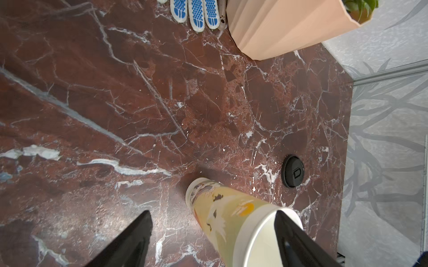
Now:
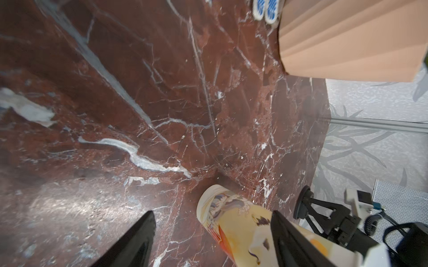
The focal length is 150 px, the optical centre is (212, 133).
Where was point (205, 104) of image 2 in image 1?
[167, 115]
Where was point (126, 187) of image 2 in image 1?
[117, 189]
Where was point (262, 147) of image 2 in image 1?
[247, 136]
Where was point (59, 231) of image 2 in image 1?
[79, 222]
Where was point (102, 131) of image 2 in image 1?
[90, 155]
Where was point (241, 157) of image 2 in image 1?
[223, 150]
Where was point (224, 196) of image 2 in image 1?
[200, 185]
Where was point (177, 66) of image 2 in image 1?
[133, 96]
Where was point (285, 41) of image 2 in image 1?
[235, 36]
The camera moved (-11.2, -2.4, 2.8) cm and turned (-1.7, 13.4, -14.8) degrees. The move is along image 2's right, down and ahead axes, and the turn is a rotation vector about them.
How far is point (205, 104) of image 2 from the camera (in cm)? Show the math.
Same point in image 1: (167, 115)
Lens distortion: small
With the camera's turn undone = (167, 115) rotated by (1.7, -13.4, 14.8) degrees = (133, 91)
Shift in x = 133 − 205 = -72 px
Pixels from centre = 133 − 212 = -79 px
Depth = (focal length × move right − pixels from centre × move ahead) / shift = (150 × (-11.2) − (-79) × 2.8) / (-72) = (-1680 − (-221.2)) / (-72) = -1458.8 / (-72) = 20.3 cm
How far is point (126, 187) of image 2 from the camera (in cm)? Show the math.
Same point in image 1: (117, 189)
Lens distortion: small
With the camera's turn undone = (117, 189) rotated by (1.7, -13.4, 14.8) degrees = (45, 159)
Shift in x = 45 − 126 = -81 px
Pixels from centre = 45 − 212 = -167 px
Depth = (focal length × move right − pixels from centre × move ahead) / shift = (150 × (-11.2) − (-167) × 2.8) / (-81) = (-1680 − (-467.6)) / (-81) = -1212.4 / (-81) = 15.0 cm
